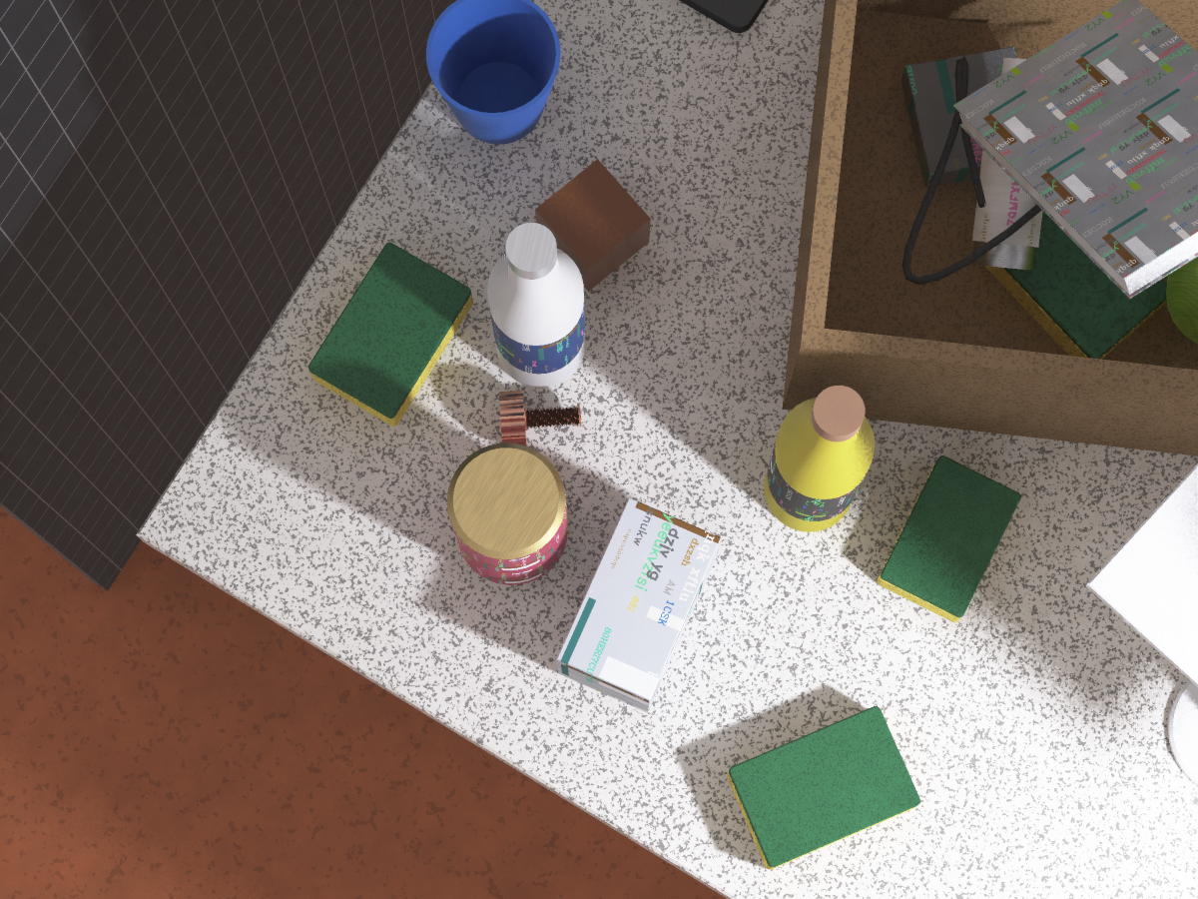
From the camera's viewpoint, the farther of the point at (8,323) and the box at (638,604) is the point at (8,323).
From the camera's viewpoint, the farther of the point at (55,874) and the bolt at (527,419) is the point at (55,874).
From the camera's viewpoint, the farther of the point at (199,349) and the point at (1036,376) is the point at (199,349).
The depth of the sponge at (391,334) is 172 cm.
The depth of the point at (914,578) is 169 cm.
